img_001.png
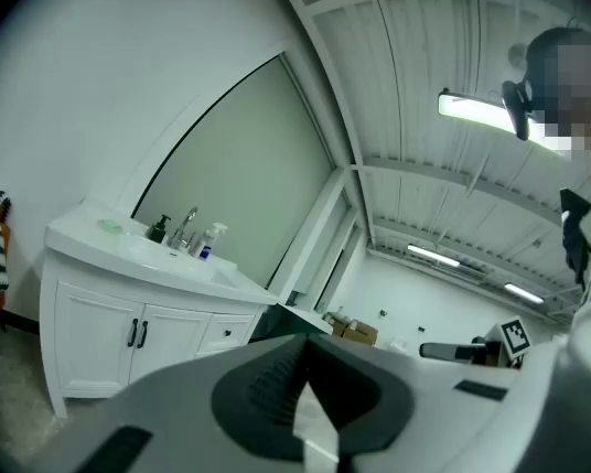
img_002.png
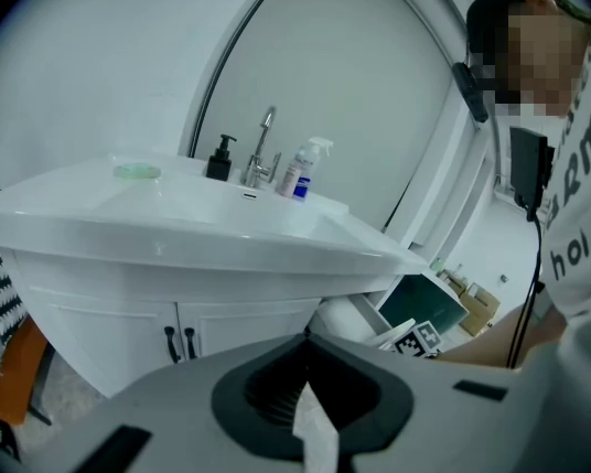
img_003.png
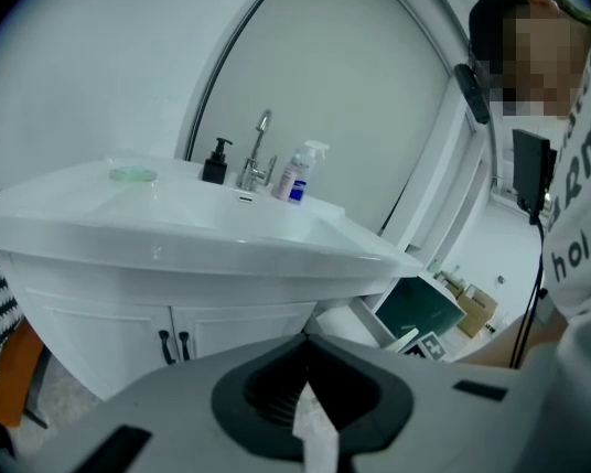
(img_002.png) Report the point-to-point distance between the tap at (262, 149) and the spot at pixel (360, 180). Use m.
0.80m
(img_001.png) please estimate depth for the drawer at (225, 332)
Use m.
0.73m
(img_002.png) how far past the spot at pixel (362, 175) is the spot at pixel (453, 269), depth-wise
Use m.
1.44m
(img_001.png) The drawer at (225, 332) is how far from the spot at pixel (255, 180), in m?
1.20m
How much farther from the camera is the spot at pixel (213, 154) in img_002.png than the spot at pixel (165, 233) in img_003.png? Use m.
0.54m
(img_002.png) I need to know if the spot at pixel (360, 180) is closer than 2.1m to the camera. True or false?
True
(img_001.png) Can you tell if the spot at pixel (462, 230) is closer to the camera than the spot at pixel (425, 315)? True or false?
True
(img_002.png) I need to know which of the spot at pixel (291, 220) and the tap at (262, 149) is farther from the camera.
The spot at pixel (291, 220)
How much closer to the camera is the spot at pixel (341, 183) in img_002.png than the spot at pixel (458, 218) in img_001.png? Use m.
1.12m
